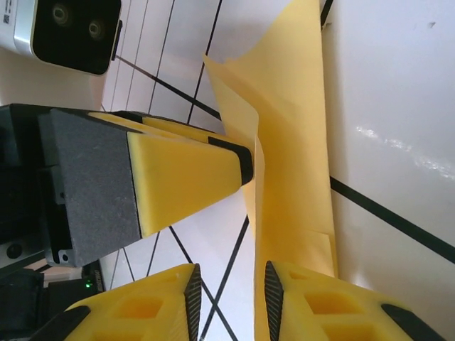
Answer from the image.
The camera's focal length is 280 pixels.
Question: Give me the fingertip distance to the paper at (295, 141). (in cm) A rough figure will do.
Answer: 6 cm.

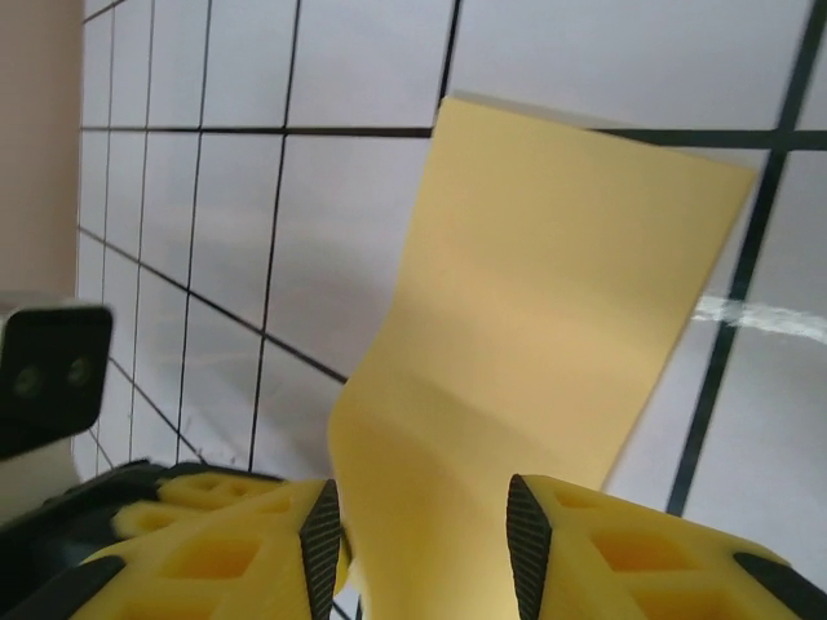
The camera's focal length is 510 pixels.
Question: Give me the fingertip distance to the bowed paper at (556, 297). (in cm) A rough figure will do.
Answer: 7 cm.

